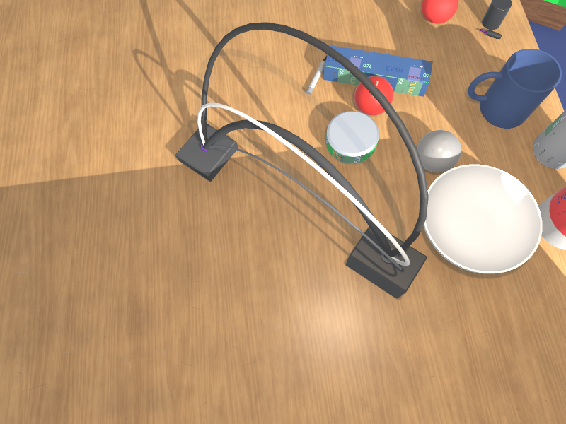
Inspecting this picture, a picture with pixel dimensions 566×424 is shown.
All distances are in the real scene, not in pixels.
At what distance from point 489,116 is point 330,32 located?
0.33m

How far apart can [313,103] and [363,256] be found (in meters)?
0.31

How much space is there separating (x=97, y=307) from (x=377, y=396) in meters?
0.43

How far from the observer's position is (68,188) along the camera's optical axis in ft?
2.32

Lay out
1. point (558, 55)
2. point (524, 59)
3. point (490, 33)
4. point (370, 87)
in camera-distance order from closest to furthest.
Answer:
point (370, 87)
point (524, 59)
point (490, 33)
point (558, 55)

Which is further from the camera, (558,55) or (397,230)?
(558,55)

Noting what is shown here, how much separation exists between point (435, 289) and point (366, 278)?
0.10 m

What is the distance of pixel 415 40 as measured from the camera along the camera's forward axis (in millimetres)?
771

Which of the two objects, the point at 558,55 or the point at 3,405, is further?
the point at 558,55

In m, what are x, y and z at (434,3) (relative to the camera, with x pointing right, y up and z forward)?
(0.268, 0.370, 0.736)

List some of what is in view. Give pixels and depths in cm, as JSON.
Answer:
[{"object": "bowl", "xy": [482, 219], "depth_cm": 64.6}, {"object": "box", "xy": [383, 66], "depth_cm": 71.0}, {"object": "ball", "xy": [439, 150], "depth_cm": 62.4}, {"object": "mug", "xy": [512, 97], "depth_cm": 63.3}]

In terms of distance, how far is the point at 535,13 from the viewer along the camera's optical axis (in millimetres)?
1797

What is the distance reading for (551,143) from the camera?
0.63 meters

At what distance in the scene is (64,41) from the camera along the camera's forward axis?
0.82 metres

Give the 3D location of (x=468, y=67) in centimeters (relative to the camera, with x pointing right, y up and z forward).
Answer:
(33.2, 26.0, 74.5)

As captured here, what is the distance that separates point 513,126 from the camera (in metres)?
0.70

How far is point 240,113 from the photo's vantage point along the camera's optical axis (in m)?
0.52

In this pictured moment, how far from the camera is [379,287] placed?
2.031ft
